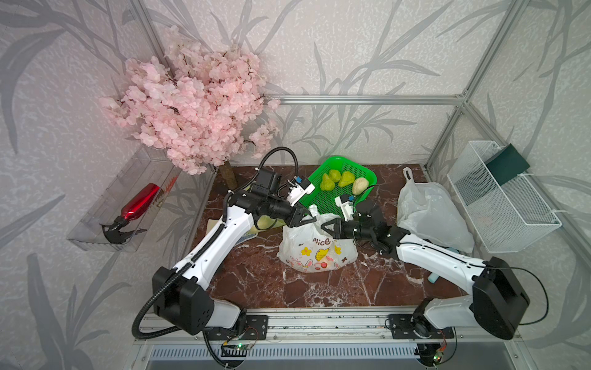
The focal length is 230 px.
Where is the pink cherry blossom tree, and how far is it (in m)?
(201, 108), 0.732 m
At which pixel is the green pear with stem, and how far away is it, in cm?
(326, 184), 107.1 cm
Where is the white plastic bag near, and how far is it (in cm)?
(430, 207), 98.1 cm
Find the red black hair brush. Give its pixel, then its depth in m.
(114, 232), 0.596 m
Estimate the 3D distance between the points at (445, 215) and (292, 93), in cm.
82.5
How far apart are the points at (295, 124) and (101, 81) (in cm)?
68.3
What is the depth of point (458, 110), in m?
0.99
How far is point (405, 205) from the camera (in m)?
1.00
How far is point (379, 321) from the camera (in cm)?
79.7
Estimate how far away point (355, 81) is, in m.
0.93
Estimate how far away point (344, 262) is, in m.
0.82
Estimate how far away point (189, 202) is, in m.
1.06
